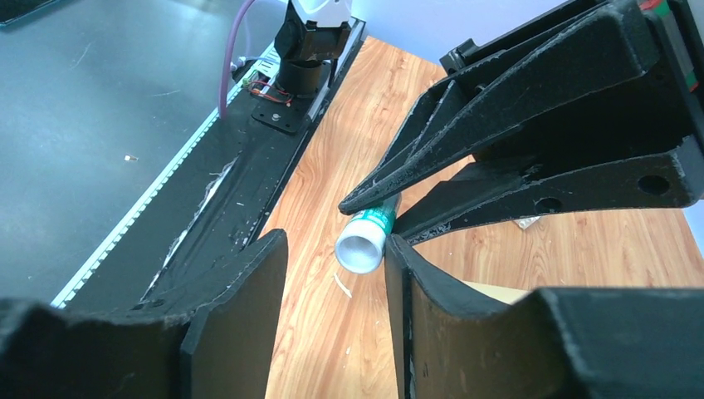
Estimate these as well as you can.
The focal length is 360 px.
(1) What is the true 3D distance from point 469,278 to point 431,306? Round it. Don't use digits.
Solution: Seventeen inches.
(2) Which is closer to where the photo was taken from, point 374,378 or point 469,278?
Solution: Point 374,378.
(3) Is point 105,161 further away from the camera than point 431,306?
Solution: Yes.
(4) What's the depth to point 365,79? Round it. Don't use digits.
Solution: Twenty-six inches.
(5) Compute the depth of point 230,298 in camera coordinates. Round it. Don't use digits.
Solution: Three inches.
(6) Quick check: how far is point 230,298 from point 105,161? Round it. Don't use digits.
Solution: Seventeen inches.
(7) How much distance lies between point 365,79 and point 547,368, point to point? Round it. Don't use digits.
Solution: Twenty-six inches.
